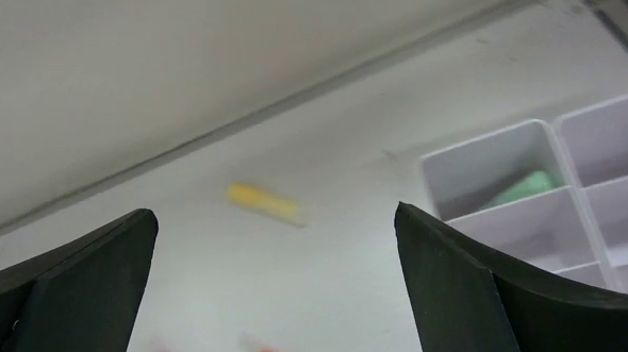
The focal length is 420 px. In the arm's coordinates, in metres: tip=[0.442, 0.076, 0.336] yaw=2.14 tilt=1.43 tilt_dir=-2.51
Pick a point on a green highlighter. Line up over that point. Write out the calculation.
Green highlighter: at (539, 182)
Going straight down, the gripper lands at: (416, 336)
Gap right in the image ≈ 0.121 m
Gap up in the image ≈ 0.087 m
Image right, in the arm's axes = (cos(yaw), sin(yaw)) = (cos(2.14), sin(2.14)) = (-0.539, 0.842)
Image up, in the arm's axes = (-sin(yaw), cos(yaw)) = (-0.842, -0.539)
Move = gap right × image right + gap up × image up = 0.121 × (-0.539, 0.842) + 0.087 × (-0.842, -0.539) = (-0.138, 0.055) m
New position = tip + move = (0.442, 0.076) + (-0.138, 0.055) = (0.304, 0.131) m
Length of the move = √((-0.138)² + 0.055²) = 0.149 m
Lined up before the move (within 0.02 m)? 0.149 ≥ 0.02, so no
